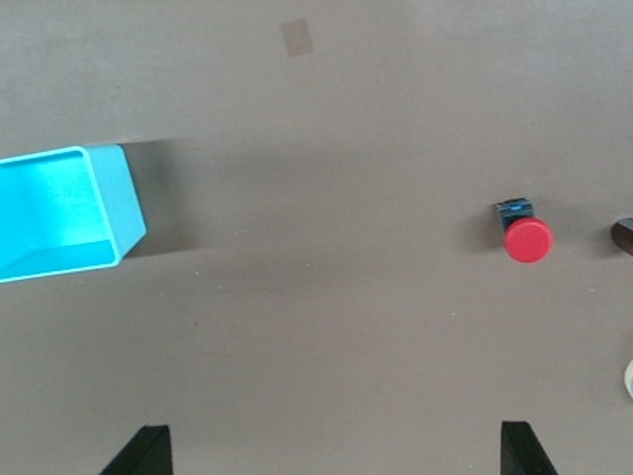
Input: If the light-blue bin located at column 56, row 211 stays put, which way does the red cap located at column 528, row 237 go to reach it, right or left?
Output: left
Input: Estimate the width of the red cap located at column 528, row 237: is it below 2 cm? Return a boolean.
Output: false
